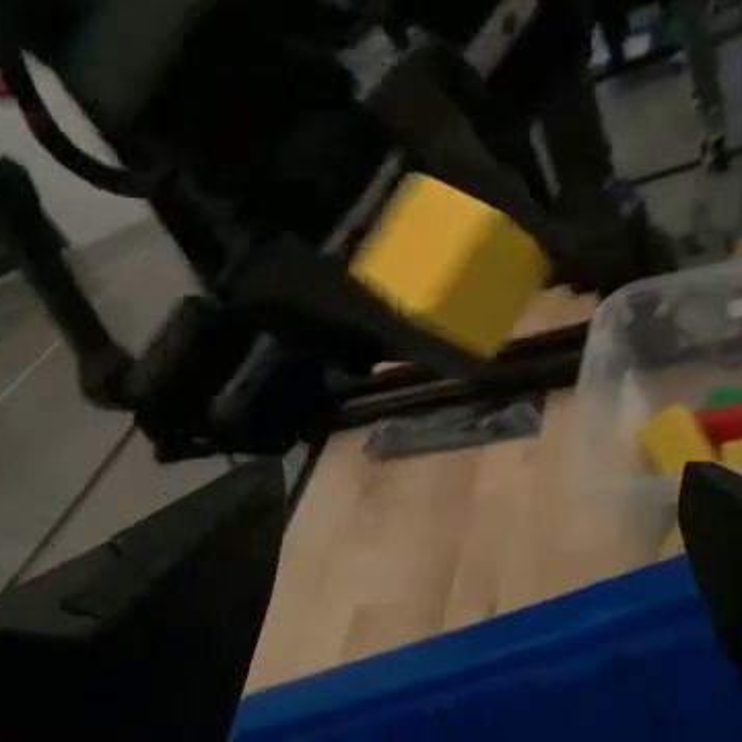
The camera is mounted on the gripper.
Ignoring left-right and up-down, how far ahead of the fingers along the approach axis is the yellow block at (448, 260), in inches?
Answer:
Looks like 2.3 inches.
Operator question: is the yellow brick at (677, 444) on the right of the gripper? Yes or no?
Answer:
yes
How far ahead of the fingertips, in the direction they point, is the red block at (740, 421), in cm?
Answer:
Approx. 29.3 centimetres.
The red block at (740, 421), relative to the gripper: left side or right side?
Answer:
It's right for the red block at (740, 421).
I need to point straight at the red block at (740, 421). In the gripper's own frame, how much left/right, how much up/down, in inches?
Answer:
Aligning the claw with the red block at (740, 421) in the gripper frame takes 7.7 inches right and 4.8 inches down.
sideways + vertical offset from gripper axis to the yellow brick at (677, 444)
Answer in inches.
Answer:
Move the gripper 6.2 inches right and 5.5 inches down.
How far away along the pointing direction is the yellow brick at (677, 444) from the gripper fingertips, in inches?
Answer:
11.6 inches forward.
